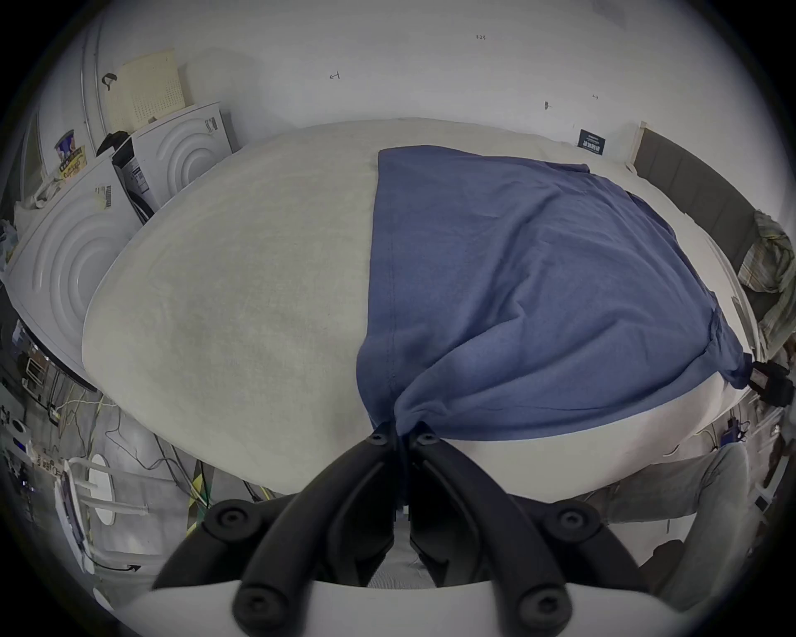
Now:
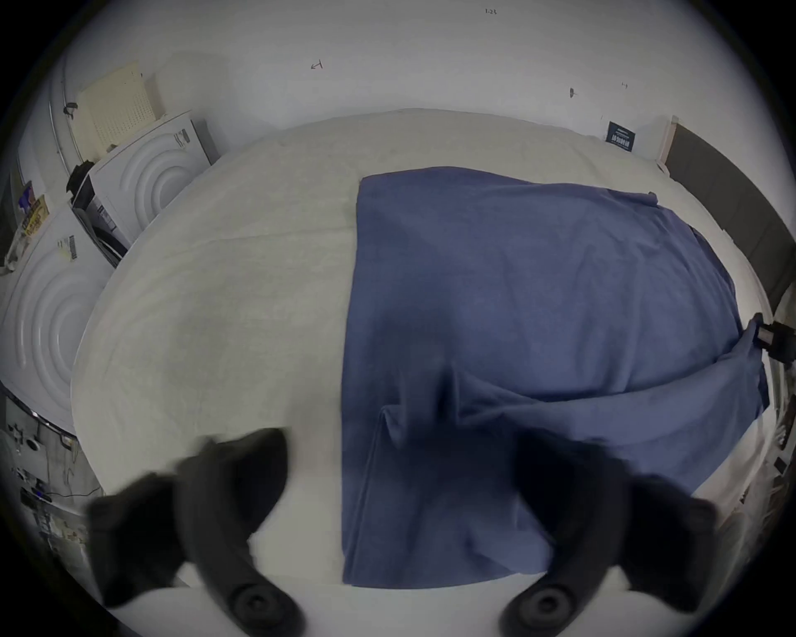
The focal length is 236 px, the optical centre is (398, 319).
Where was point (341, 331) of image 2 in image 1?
[372, 198]
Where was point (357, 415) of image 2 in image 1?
[382, 220]
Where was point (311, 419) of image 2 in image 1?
[356, 224]
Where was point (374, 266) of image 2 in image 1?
[389, 180]
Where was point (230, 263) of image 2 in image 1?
[292, 184]
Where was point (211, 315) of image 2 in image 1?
[282, 203]
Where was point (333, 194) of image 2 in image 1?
[360, 157]
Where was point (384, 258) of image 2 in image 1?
[394, 178]
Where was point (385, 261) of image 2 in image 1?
[395, 179]
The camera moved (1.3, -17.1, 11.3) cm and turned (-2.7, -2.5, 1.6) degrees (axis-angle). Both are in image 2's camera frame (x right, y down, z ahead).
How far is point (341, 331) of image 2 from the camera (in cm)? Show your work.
In image 1: (372, 198)
Lens distortion: too large to triangulate
Depth by eye ≈ 15.2 cm
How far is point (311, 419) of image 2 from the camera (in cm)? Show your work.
In image 1: (356, 224)
Lens distortion: too large to triangulate
Depth by eye ≈ 12.4 cm
